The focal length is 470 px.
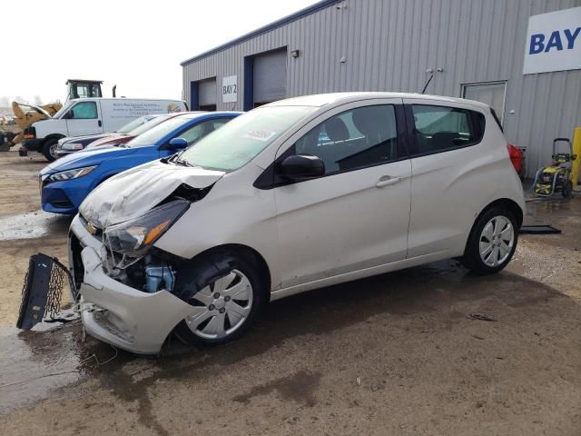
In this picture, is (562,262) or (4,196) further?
(4,196)

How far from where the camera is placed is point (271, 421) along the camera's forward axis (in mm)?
2400

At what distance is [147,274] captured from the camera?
9.24 feet

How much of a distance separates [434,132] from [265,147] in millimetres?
1567

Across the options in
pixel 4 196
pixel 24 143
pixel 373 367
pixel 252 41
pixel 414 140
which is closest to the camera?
pixel 373 367

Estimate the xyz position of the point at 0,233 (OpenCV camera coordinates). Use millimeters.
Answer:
(-3897, 213, 6281)

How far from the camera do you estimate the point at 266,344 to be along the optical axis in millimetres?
3188

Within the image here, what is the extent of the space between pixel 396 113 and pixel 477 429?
2.37 metres

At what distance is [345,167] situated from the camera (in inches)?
136

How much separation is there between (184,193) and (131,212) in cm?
35

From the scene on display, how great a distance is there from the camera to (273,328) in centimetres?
344

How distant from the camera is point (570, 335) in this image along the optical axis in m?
3.31

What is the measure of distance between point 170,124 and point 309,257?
4459 millimetres

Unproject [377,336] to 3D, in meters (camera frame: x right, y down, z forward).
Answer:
(0.61, 0.84, 3.29)

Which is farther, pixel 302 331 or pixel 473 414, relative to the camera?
pixel 302 331

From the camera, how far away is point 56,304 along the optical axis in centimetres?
343

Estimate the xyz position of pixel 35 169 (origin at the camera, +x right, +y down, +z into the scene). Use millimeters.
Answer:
(-8154, -1555, 14969)

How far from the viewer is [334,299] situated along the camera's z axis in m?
3.96

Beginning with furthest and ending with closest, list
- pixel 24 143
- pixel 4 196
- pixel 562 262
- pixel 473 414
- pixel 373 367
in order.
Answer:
pixel 24 143
pixel 4 196
pixel 562 262
pixel 373 367
pixel 473 414

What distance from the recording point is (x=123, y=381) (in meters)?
2.76

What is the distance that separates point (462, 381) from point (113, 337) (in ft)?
6.88

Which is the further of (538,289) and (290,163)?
(538,289)

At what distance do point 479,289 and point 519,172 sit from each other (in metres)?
6.95
